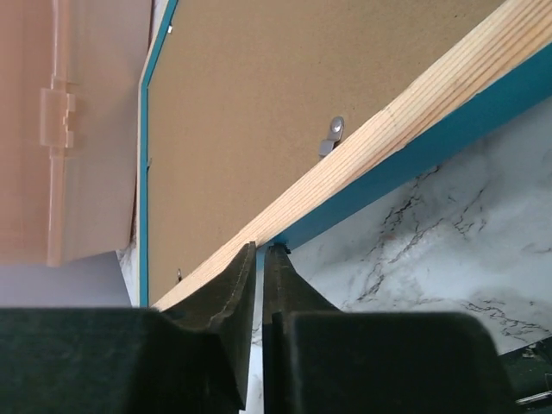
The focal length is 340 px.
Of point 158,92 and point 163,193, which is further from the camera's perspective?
point 158,92

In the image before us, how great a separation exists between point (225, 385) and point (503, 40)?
0.358 ft

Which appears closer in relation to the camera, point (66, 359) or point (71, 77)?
point (66, 359)

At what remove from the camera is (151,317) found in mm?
37

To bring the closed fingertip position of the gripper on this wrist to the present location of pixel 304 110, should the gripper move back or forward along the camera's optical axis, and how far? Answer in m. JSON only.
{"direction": "forward", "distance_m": 0.022}

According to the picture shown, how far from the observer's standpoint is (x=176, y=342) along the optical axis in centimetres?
4.1

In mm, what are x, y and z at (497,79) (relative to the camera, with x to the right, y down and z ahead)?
(58, -35, 89)

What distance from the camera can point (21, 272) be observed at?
1.858ft

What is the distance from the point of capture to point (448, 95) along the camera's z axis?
9.7 centimetres

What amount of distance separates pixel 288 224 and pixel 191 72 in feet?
0.76

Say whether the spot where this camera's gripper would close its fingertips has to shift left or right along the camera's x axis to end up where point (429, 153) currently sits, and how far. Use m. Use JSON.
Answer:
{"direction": "right", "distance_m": 0.058}

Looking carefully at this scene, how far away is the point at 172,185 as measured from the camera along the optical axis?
328 millimetres

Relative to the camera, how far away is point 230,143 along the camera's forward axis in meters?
0.23

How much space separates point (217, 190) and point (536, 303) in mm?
202

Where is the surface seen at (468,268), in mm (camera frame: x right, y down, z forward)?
(113, 34, 198)

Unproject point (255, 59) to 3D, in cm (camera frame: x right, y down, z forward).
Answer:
(-1.4, -9.7, 21.5)

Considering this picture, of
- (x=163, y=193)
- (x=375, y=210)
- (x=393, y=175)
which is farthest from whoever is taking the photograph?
(x=163, y=193)

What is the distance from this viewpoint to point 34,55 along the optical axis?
0.39 metres

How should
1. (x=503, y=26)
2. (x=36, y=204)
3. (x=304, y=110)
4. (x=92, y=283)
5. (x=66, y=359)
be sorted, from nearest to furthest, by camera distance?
(x=66, y=359)
(x=503, y=26)
(x=304, y=110)
(x=36, y=204)
(x=92, y=283)

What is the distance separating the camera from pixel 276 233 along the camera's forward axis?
14.6 cm

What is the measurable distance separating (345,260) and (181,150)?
179 mm

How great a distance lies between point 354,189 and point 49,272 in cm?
64.5

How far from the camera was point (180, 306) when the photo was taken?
81 millimetres

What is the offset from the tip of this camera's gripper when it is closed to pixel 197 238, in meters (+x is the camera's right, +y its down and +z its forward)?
(-0.057, 0.003, 0.115)

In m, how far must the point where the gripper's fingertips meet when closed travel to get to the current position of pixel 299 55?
0.11

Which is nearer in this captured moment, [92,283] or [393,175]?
[393,175]

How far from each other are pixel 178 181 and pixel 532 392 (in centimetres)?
29.5
